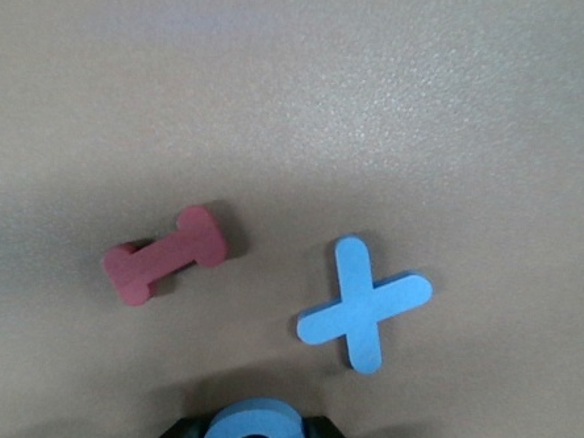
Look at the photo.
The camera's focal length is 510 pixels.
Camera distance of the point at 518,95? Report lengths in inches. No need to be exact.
6 in
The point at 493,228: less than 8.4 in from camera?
Yes
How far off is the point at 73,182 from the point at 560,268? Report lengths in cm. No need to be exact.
14 cm
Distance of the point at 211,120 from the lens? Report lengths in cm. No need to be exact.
14 cm
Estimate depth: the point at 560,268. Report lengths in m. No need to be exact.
0.14 m
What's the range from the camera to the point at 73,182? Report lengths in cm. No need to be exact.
14 cm
